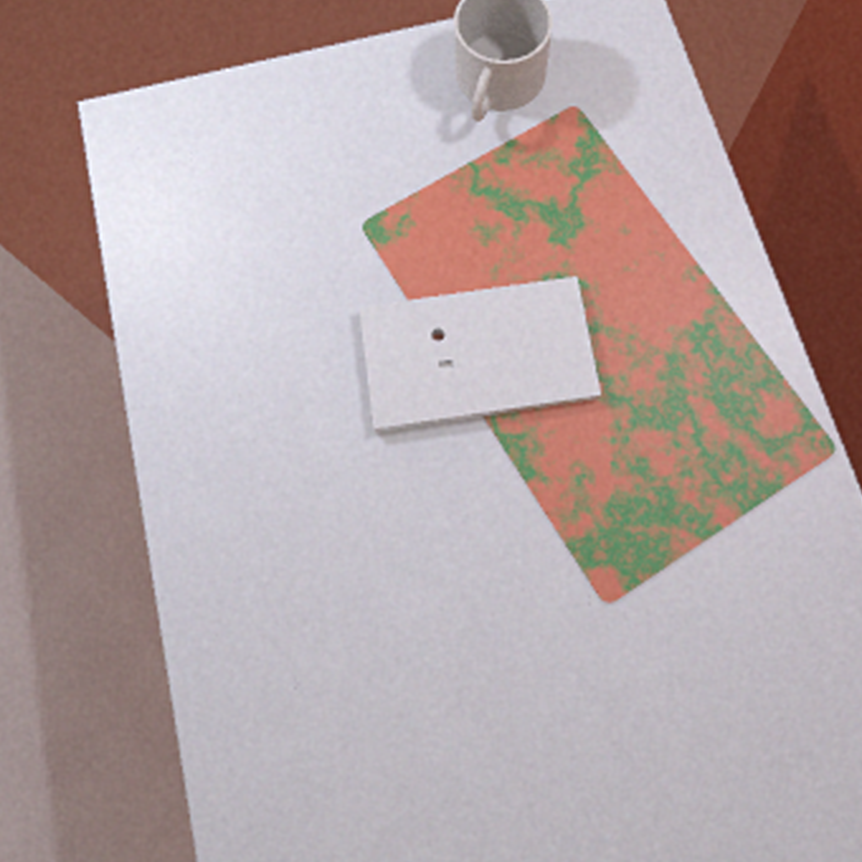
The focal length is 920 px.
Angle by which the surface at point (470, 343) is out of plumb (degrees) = 90 deg
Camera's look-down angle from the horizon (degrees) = 77 deg
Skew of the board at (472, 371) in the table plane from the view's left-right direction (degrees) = 8 deg
